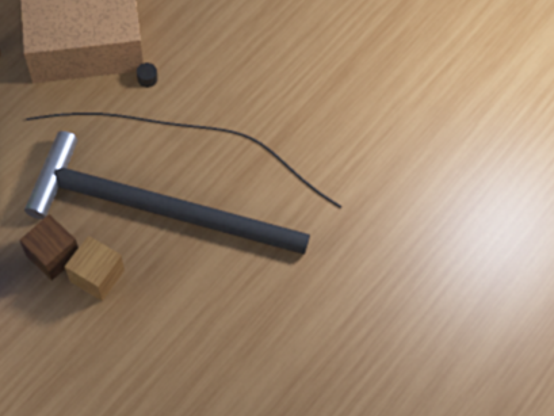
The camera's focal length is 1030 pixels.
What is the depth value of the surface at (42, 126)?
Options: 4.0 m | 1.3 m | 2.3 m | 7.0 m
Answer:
1.3 m
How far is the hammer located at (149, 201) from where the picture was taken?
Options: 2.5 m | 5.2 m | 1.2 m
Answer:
1.2 m
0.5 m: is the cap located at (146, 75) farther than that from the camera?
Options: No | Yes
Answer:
Yes
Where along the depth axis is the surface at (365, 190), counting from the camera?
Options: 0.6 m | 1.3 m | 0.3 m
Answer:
1.3 m
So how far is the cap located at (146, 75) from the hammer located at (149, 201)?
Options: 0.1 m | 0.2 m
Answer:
0.2 m
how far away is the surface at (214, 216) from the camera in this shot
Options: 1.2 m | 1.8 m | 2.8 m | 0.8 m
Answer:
1.2 m
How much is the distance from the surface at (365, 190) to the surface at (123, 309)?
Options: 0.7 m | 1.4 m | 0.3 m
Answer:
0.3 m
